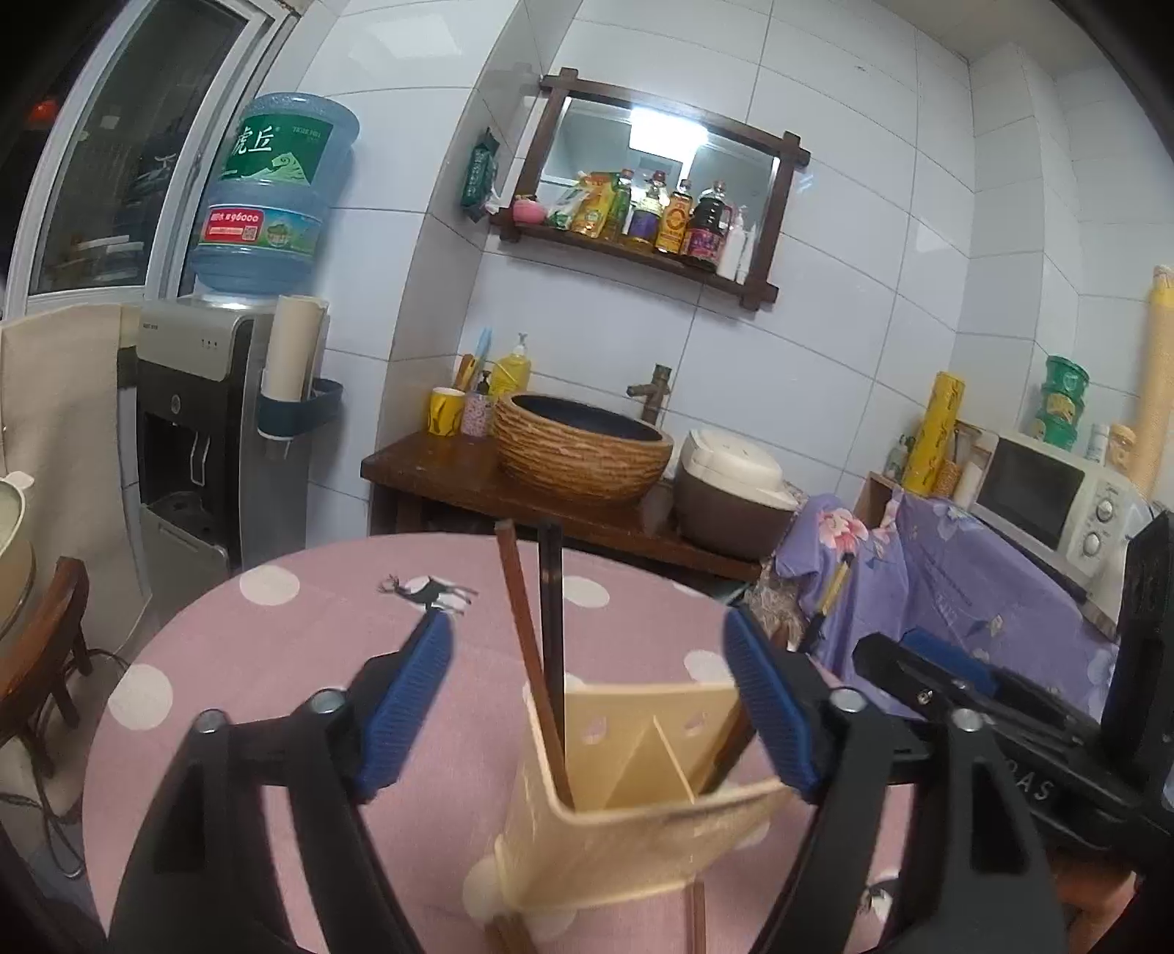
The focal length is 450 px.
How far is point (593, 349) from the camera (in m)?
1.147
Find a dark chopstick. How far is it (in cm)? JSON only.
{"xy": [548, 531], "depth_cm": 16.1}
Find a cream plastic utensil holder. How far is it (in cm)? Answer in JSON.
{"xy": [637, 833], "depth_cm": 14.4}
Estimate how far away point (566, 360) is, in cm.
115.9
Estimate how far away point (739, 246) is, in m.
0.975
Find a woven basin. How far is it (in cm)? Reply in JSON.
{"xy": [580, 452], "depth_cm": 79.4}
